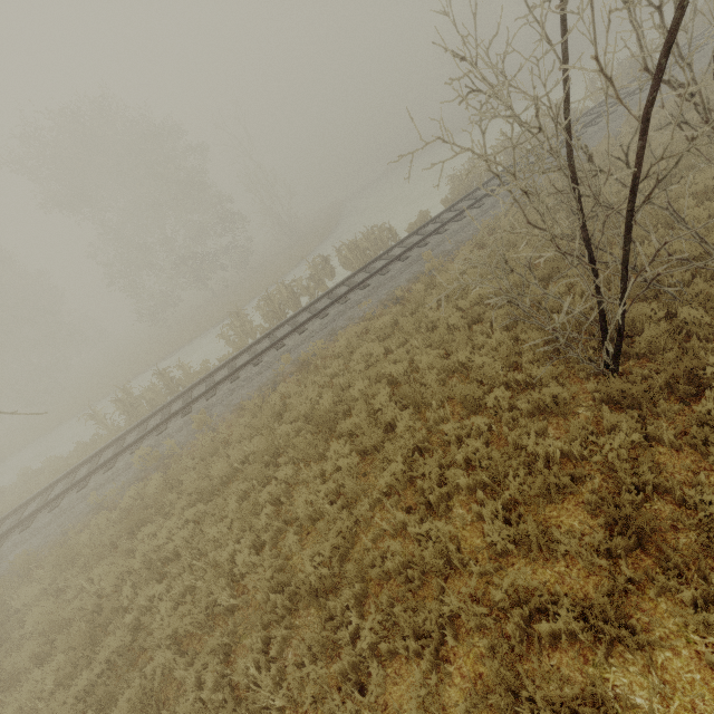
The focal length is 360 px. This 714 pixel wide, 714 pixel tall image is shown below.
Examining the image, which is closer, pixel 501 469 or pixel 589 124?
pixel 501 469

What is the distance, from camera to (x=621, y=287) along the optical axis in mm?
4621

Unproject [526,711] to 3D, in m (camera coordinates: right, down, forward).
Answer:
(1.51, 3.16, 3.18)

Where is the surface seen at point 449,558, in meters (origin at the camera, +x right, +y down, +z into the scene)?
(1.22, 2.67, 4.73)

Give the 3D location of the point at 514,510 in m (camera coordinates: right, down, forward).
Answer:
(2.22, 2.16, 5.02)

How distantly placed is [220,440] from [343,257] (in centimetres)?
1156

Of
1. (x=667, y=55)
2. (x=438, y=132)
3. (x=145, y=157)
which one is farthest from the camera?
(x=438, y=132)

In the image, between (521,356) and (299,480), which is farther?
(299,480)

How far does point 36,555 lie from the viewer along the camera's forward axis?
33.6 ft

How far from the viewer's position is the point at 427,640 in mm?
4074

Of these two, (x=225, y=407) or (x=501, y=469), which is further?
(x=225, y=407)

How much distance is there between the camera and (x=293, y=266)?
96.8 ft

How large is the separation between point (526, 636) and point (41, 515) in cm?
1466

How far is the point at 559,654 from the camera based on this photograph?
12.0ft

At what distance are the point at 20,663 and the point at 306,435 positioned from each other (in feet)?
22.1

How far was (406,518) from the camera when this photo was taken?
17.8 ft

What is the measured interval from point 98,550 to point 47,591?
70.3 inches

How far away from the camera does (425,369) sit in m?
8.40

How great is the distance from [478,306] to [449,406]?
11.3 ft

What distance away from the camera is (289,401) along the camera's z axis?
10406 millimetres

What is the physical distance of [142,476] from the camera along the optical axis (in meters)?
10.8

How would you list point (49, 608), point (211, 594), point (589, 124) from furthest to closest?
point (589, 124) → point (49, 608) → point (211, 594)
